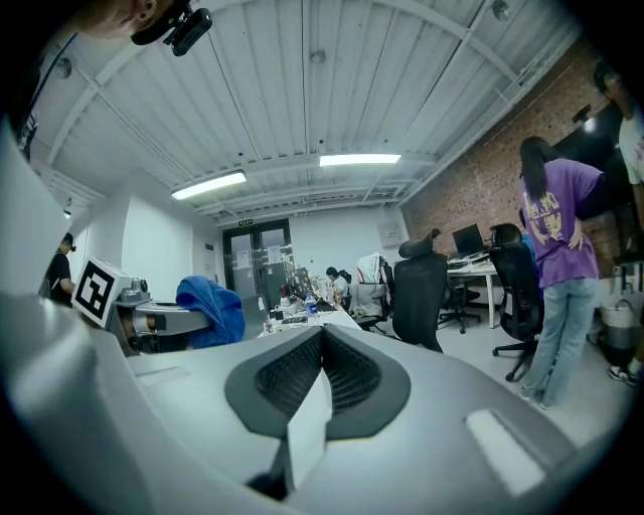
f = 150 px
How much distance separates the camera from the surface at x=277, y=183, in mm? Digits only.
2682
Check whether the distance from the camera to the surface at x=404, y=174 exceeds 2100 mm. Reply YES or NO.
YES
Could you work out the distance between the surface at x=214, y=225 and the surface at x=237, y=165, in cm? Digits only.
209.6
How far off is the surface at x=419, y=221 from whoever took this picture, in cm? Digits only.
316.4
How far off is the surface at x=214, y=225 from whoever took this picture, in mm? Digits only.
3397
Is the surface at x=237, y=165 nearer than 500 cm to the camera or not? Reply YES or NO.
YES
